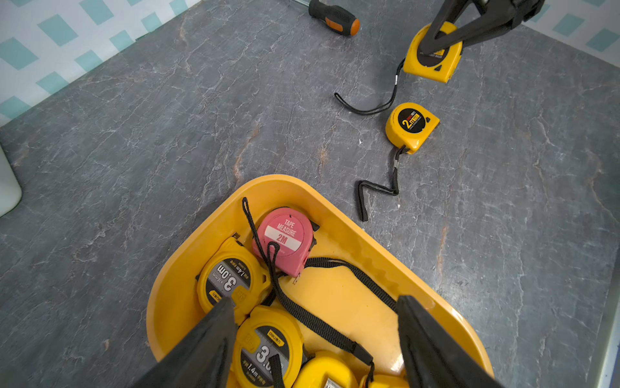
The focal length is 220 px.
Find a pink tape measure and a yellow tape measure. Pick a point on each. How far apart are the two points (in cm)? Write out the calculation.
Pink tape measure: at (287, 228), depth ≈ 22.3 cm
Yellow tape measure: at (233, 275), depth ≈ 19.8 cm
Offset in the image plane ≈ 5.9 cm
Depth offset = 22.3 − 19.8 = 2.5 cm
Straight-line distance = √(offset in the image plane² + depth offset²) = √(5.9² + 2.5²) = 6.4 cm
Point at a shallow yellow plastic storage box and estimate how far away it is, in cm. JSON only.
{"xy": [328, 290], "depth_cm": 22.2}
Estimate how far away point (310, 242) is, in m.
0.216
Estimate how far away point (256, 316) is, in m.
0.187
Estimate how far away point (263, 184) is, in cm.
20.0
